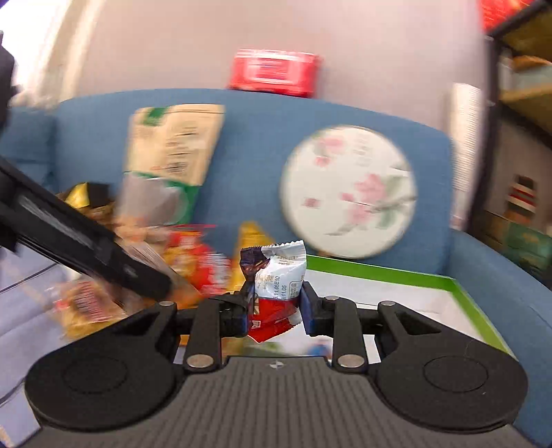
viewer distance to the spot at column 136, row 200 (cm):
38.3
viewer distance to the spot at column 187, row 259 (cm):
31.0
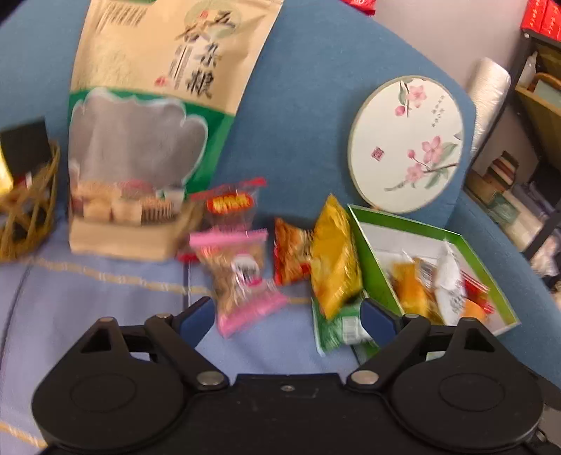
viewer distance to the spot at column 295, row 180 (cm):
31.1
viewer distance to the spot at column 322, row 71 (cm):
25.8
